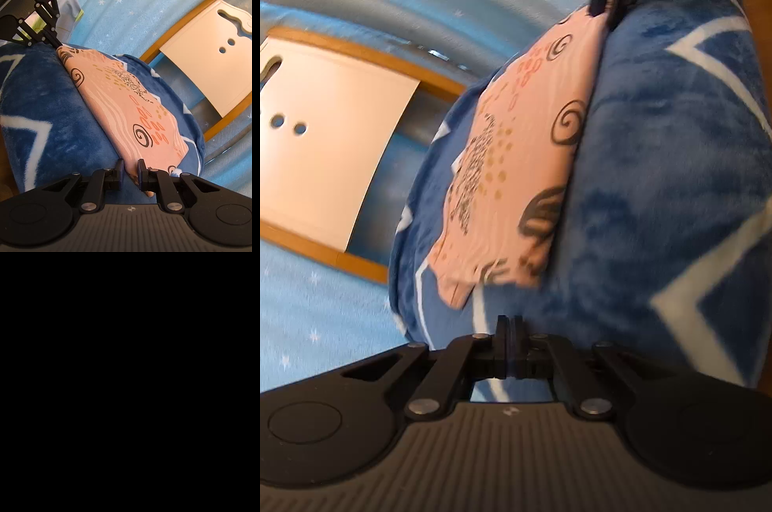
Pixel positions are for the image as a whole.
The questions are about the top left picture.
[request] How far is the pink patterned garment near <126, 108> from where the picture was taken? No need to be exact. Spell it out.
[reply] eight inches
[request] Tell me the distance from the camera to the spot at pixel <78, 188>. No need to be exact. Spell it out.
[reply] three inches
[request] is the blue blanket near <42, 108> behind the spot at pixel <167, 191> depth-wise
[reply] yep
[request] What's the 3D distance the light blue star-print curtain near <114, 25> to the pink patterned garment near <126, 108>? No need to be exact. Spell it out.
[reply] nineteen inches
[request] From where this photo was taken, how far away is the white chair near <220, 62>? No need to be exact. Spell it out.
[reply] fifteen inches
